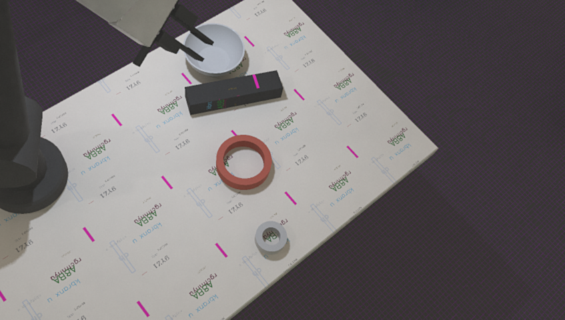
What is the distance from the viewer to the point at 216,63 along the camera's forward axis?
1.144 meters

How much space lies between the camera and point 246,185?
3.333ft

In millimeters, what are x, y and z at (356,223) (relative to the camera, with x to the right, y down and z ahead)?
(221, 187, 1698)

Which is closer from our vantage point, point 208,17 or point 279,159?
point 279,159

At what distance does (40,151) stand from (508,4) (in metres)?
1.851

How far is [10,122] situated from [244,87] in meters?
0.444

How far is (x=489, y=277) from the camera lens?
5.506 ft

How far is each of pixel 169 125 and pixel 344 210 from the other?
36.4cm

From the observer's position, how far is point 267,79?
3.621ft

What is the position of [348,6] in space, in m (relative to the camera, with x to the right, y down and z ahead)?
(0.239, -0.555, 2.060)

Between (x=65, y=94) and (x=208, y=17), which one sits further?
(x=208, y=17)

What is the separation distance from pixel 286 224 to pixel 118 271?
295 millimetres

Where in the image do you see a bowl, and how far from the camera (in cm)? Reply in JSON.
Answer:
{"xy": [216, 54], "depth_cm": 115.3}

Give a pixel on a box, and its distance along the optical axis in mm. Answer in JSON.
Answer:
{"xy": [233, 92], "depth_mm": 1081}

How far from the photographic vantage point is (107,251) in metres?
0.956

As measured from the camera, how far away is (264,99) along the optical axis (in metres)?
1.120

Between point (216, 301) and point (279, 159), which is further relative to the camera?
point (279, 159)

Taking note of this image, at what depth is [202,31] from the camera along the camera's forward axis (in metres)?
1.139

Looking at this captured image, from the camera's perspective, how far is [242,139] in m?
1.054
